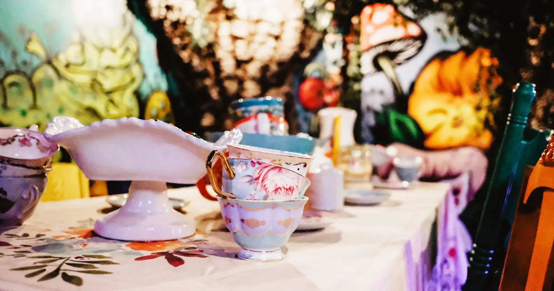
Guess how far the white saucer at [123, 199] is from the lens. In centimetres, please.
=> 85.8 centimetres from the camera.
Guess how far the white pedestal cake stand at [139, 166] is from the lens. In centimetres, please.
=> 59.9 centimetres from the camera.
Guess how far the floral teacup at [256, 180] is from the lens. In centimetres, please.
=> 54.7 centimetres from the camera.
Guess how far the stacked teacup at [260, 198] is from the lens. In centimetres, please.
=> 54.6 centimetres from the camera.
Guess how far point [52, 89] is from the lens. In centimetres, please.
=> 104.0 centimetres from the camera.
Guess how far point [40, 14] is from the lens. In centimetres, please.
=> 100.9 centimetres from the camera.
